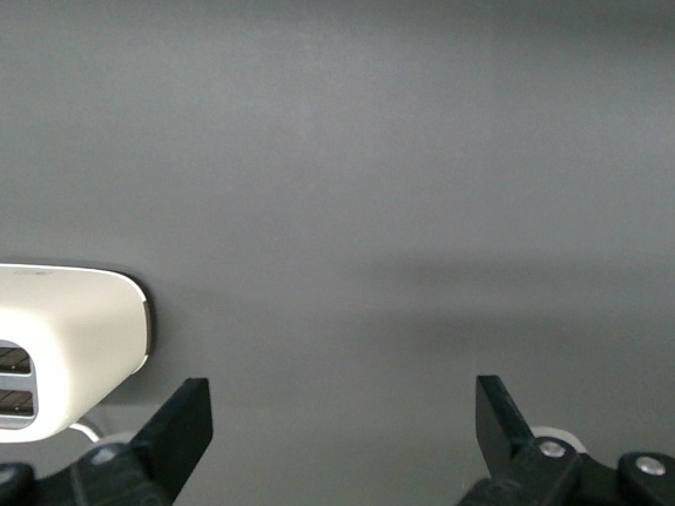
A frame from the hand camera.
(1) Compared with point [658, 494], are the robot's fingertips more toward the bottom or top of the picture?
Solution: The robot's fingertips are closer to the top edge than point [658, 494].
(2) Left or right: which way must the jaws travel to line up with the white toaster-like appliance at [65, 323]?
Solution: The white toaster-like appliance at [65, 323]? left.
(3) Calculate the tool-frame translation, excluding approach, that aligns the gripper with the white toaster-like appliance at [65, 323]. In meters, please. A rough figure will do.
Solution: It's 0.28 m left and 0.04 m down.
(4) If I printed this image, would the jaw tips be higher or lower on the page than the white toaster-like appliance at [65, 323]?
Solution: The jaw tips are lower in the image.
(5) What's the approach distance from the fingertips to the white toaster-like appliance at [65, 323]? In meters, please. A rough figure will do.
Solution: Approx. 0.26 m.
